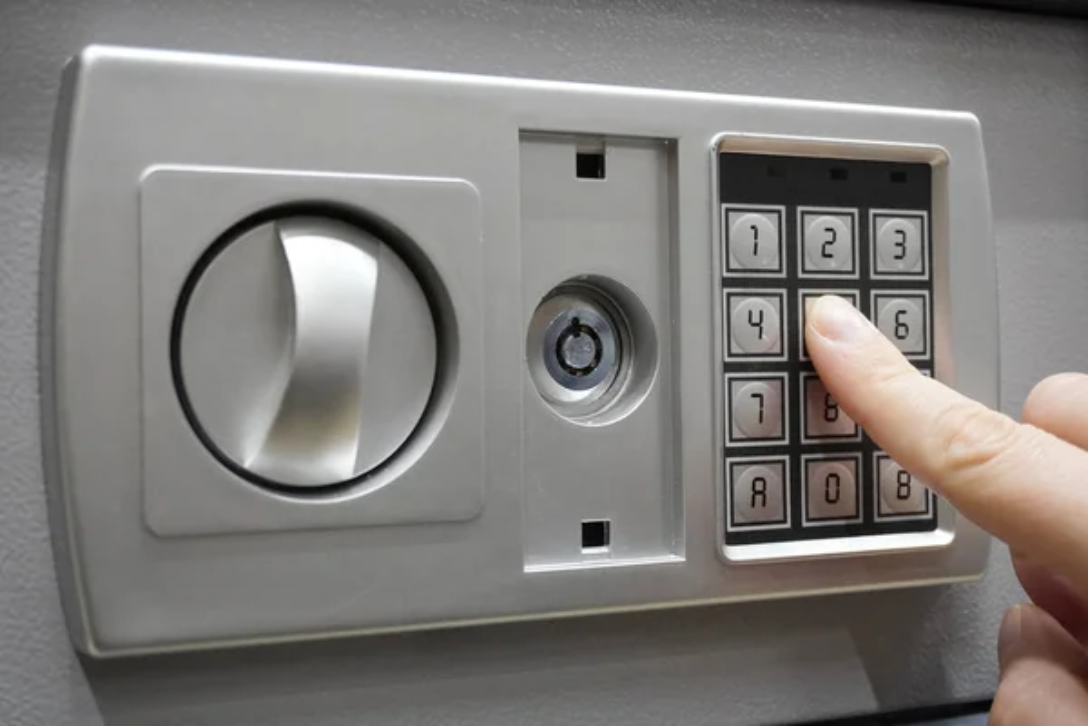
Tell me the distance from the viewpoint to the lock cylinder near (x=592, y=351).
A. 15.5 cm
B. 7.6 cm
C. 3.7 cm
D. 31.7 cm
D
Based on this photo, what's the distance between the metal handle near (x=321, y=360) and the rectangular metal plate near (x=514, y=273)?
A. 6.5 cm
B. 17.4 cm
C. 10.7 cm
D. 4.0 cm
D
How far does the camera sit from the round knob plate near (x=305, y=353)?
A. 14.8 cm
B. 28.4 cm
B
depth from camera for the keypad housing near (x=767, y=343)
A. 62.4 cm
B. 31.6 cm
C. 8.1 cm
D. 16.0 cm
B
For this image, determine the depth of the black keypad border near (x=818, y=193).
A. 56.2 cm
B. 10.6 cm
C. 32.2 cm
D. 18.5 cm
C
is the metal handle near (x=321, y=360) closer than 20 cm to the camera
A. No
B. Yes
A
